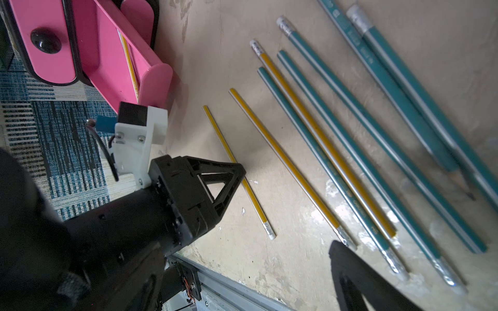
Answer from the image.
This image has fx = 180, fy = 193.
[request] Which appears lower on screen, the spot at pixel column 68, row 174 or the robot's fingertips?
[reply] the robot's fingertips
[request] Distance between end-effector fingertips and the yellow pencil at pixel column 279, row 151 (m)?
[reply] 0.099 meters
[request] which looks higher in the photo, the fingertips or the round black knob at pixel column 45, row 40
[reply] the round black knob at pixel column 45, row 40
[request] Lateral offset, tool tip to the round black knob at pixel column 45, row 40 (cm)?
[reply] 29.6 centimeters left
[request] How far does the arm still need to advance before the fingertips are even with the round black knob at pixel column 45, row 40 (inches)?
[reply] 9.2 inches
